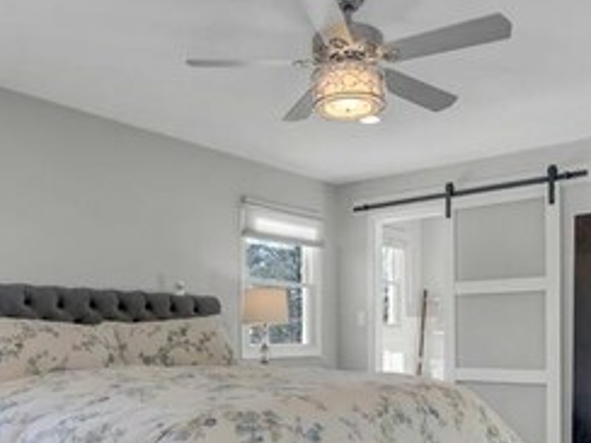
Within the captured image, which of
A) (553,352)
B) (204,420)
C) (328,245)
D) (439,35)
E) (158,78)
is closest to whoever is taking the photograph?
(204,420)

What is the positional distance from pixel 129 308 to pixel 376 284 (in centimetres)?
246

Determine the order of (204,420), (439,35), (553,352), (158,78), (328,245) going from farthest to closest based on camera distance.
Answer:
(328,245), (553,352), (158,78), (439,35), (204,420)

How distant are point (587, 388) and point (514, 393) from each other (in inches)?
22.0

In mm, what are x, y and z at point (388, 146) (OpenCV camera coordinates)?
(691, -520, 5182)

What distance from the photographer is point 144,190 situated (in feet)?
15.6

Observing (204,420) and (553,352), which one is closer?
(204,420)

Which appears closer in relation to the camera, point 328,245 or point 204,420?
point 204,420

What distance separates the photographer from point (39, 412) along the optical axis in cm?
246

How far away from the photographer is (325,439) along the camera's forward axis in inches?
87.9

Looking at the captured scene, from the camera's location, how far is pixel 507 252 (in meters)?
5.26

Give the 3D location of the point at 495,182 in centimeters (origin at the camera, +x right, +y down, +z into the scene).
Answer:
(154, -27, 536)

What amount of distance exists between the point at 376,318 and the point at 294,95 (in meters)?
2.60

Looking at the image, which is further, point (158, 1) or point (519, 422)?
point (519, 422)

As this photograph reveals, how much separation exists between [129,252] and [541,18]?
2.84m

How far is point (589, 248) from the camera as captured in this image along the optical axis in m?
4.85

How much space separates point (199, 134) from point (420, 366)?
4.30 metres

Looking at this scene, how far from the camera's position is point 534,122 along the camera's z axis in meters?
4.60

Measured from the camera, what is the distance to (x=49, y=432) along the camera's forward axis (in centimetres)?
227

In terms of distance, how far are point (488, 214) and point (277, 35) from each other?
2.79m

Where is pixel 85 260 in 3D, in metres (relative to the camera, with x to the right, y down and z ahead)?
(-1.31, 0.27, 4.33)

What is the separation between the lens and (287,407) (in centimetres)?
223

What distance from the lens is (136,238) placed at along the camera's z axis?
4.66m
